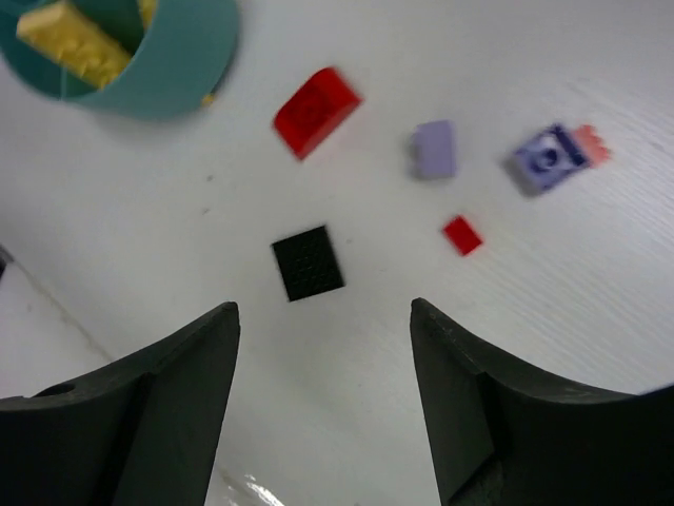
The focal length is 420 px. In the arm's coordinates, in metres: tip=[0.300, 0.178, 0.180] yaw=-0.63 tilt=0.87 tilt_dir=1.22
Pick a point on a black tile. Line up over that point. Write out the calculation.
Black tile: pixel (305, 255)
Where the gripper would land: (401, 273)
Error right in the picture ≈ -0.071 m
Error up in the picture ≈ 0.013 m
Picture right, in the arm's axes = (cos(yaw), sin(yaw)) = (cos(-0.63), sin(-0.63)) = (0.808, -0.589)
Picture up, in the arm's axes = (-sin(yaw), cos(yaw)) = (0.589, 0.808)
Move = error right × picture right + error up × picture up = -0.071 × (0.808, -0.589) + 0.013 × (0.589, 0.808) = (-0.050, 0.052) m
Target = tip + move = (0.300, 0.178) + (-0.050, 0.052) = (0.250, 0.230) m
Length of the move = √((-0.050)² + 0.052²) = 0.072 m
Already lined up (within 0.02 m)? 0.072 ≥ 0.02, so no
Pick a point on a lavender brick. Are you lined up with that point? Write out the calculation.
Lavender brick: pixel (434, 137)
Where the gripper would land: (401, 273)
Error right in the picture ≈ 0.028 m
Error up in the picture ≈ 0.084 m
Picture right, in the arm's axes = (cos(yaw), sin(yaw)) = (cos(-0.63), sin(-0.63)) = (0.808, -0.589)
Picture up, in the arm's axes = (-sin(yaw), cos(yaw)) = (0.589, 0.808)
Move = error right × picture right + error up × picture up = 0.028 × (0.808, -0.589) + 0.084 × (0.589, 0.808) = (0.072, 0.051) m
Target = tip + move = (0.300, 0.178) + (0.072, 0.051) = (0.372, 0.229) m
Length of the move = √(0.072² + 0.051²) = 0.088 m
Lined up (within 0.02 m)? 0.088 ≥ 0.02, so no
